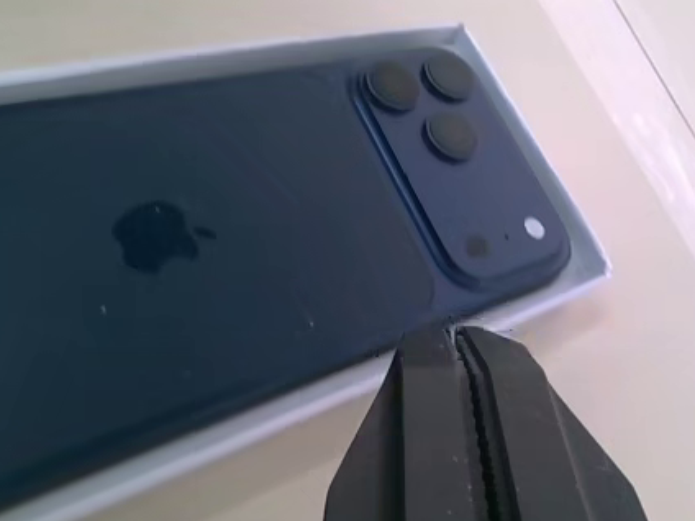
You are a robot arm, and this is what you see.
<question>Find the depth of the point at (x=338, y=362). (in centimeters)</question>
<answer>13.2 centimeters</answer>
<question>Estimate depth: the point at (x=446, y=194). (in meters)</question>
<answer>0.164 meters</answer>
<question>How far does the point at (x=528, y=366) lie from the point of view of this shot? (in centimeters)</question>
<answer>7.8 centimeters</answer>
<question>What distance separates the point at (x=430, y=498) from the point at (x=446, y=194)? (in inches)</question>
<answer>4.5 inches</answer>
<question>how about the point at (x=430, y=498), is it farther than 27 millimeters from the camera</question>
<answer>yep</answer>
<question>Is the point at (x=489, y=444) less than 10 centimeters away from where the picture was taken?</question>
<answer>yep</answer>
